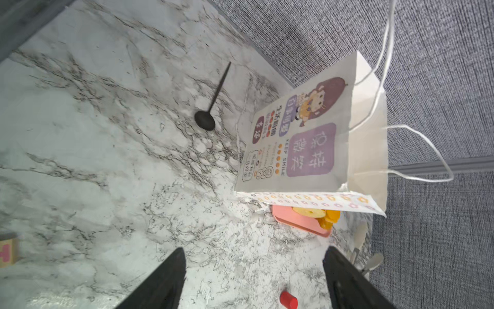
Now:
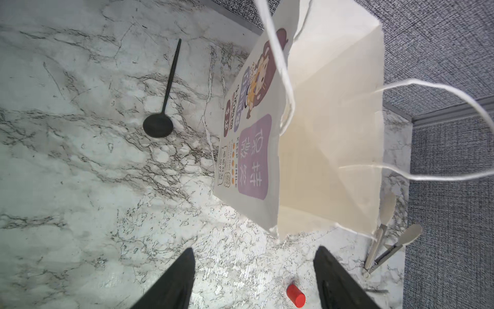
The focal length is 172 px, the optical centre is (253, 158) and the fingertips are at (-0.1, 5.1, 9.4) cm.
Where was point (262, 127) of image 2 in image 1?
[325, 130]
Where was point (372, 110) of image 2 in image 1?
[381, 138]
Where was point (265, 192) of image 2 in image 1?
[329, 169]
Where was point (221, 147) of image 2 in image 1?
[248, 151]
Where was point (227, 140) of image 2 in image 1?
[261, 145]
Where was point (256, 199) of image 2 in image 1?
[317, 175]
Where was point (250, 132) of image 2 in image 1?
[306, 135]
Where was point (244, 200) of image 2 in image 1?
[297, 181]
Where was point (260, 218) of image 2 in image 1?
[322, 186]
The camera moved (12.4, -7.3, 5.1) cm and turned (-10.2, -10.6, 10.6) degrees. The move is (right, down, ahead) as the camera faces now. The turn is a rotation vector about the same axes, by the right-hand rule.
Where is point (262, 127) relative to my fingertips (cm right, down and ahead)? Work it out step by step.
In image 1: (325, 130)
Lens distortion: small
Without the rotation = (325, 130) rotated by (10.2, 10.6, -10.6) degrees = (361, 74)
Disparity in x = 361 - 262 = 99 px
Pixels from centre = 361 - 253 = 108 px
Depth = (focal length * move right - pixels from centre * move ahead) / disparity = (172 * 12.4 - 108 * 5.1) / 99 = (2132.8 - 550.8) / 99 = 1582 / 99 = 16.0 cm
Right of the camera: about 0.9 cm
Down from the camera: about -2.6 cm
From the fingertips = (right, down, depth) - fingertips = (0.9, -2.6, 16.0) - (-0.1, 5.1, 9.4) = (1.0, -7.7, 6.6) cm
Would the fingertips close on that exact spot? no
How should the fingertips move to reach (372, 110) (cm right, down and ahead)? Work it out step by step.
In image 1: (381, 138)
Lens distortion: small
Without the rotation = (381, 138) rotated by (10.2, 10.6, -10.6) degrees = (438, 66)
Disparity in x = 438 - 372 = 66 px
Pixels from centre = 438 - 253 = 185 px
Depth = (focal length * move right - pixels from centre * move ahead) / disparity = (172 * 12.4 - 185 * 5.1) / 66 = (2132.8 - 943.5) / 66 = 1189.3 / 66 = 18.0 cm
Right of the camera: about 12.5 cm
Down from the camera: about -4.7 cm
From the fingertips = (right, down, depth) - fingertips = (12.5, -4.7, 18.0) - (-0.1, 5.1, 9.4) = (12.6, -9.8, 8.6) cm
Would the fingertips close on that exact spot? no
